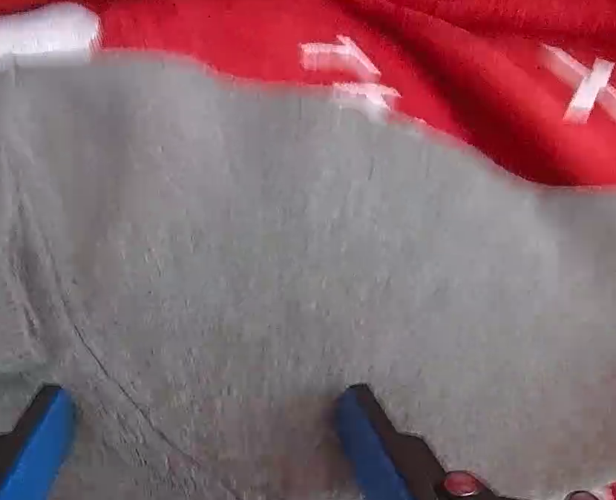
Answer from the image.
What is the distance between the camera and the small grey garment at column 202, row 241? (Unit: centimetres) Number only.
12.9
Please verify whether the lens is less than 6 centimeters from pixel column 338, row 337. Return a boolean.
False
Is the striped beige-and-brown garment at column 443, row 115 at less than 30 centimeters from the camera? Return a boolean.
Not in view
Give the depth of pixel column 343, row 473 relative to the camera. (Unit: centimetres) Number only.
10.9
